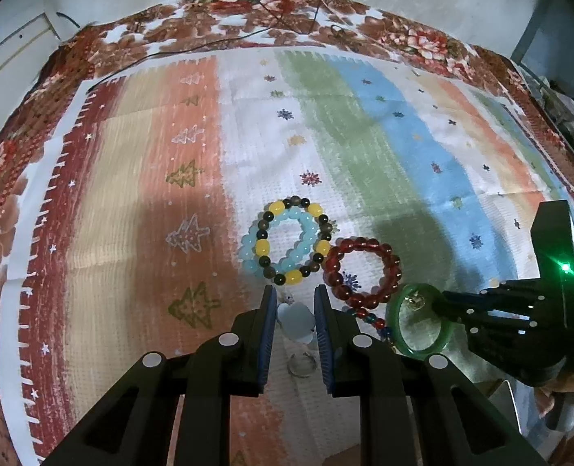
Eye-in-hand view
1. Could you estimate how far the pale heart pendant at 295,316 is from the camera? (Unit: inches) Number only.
4.6
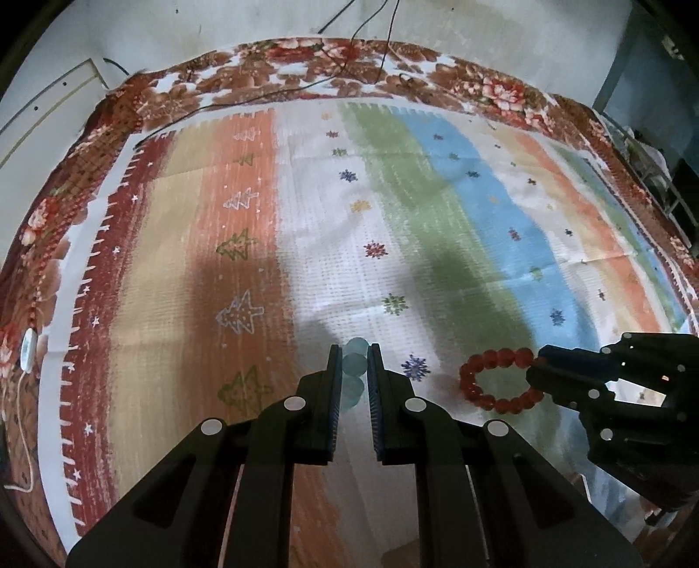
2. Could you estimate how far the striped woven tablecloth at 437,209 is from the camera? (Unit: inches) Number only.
11.8
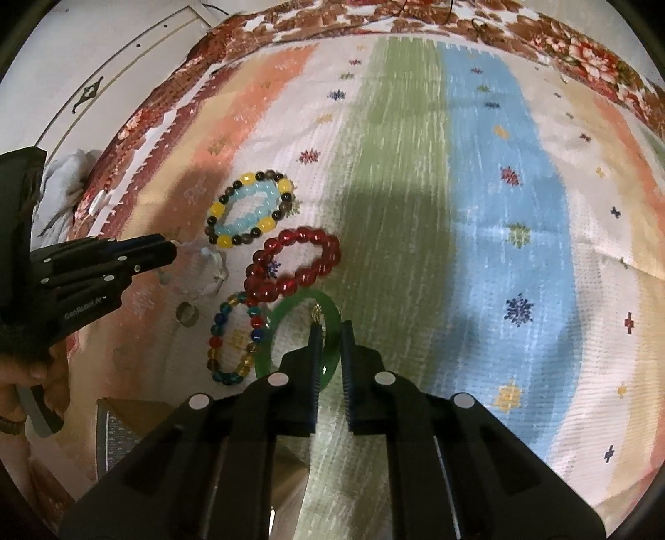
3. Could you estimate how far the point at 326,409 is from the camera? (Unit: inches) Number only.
5.8
